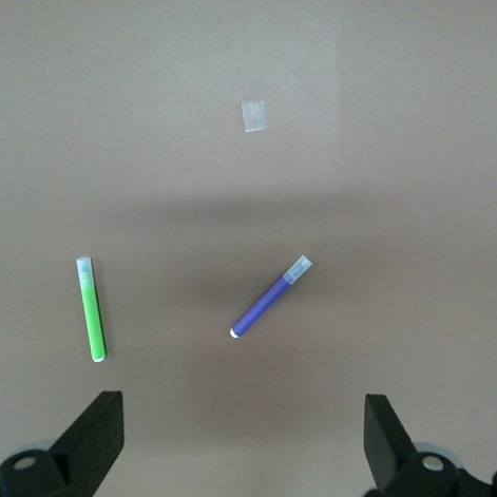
From the camera's view, which side of the purple pen at column 270, row 298 should you push, right or left, to slide it toward the green pen at column 91, row 309?
=> Right.
If the green pen at column 91, row 309 were mistakenly moved to exactly where the purple pen at column 270, row 298 is, would it shift to the left or right?
=> Right.
